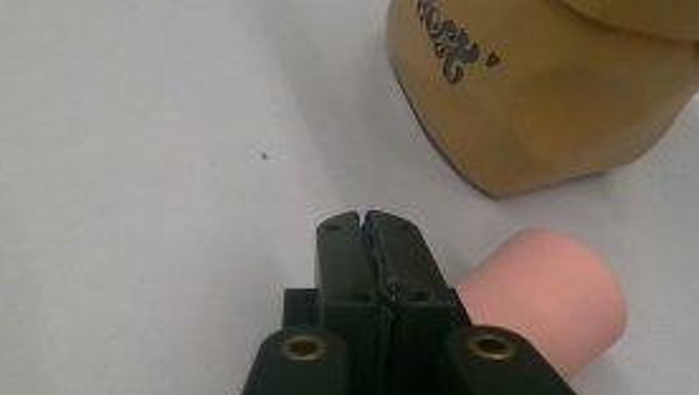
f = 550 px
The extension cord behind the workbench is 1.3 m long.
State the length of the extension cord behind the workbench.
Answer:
1.3 m
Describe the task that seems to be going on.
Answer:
Possibly reaching for a tabletop object
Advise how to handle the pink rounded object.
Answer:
Grip it gently across its curved sides so it doesn't roll away.
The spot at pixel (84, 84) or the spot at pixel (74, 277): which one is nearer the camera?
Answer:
The spot at pixel (74, 277).
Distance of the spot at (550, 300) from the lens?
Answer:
Approximately 0.110 meters.
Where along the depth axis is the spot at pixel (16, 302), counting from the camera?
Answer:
Approximately 0.115 meters.
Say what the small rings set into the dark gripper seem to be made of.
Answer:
Brass or similar metal
